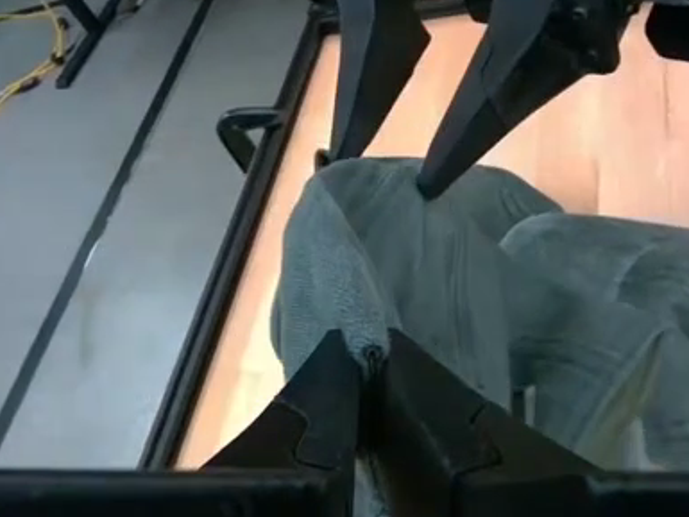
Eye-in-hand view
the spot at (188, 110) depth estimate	2162 millimetres.
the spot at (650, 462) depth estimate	302 millimetres.
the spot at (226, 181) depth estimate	1873 millimetres.
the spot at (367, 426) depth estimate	93 millimetres.
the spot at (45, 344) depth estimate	1754 millimetres.
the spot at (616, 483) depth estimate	37 millimetres.
